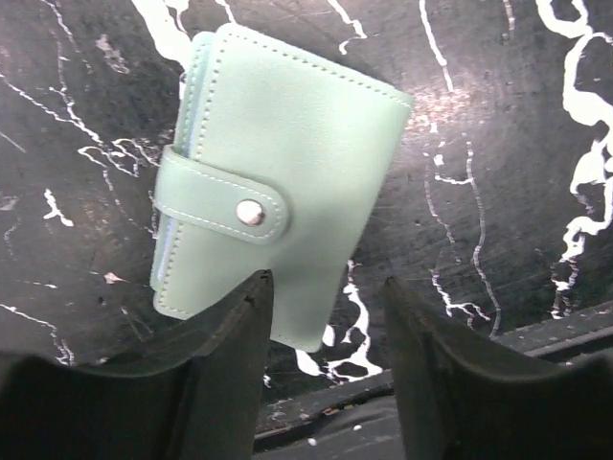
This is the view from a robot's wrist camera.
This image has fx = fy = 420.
Operator: Looking at this photo, what's the depth of the table at (x=528, y=96)? (in metres)
Robot: Approx. 0.157 meters
Operator: What is the depth value of the point at (x=571, y=73)? (in metres)
Robot: Approx. 0.154 meters
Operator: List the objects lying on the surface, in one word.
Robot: Wallet
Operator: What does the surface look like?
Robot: Black marble with white veins
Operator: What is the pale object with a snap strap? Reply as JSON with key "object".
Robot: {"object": "wallet"}
Operator: Depth estimate for the point at (x=290, y=56), please. (in metres)
Robot: Approx. 0.124 meters
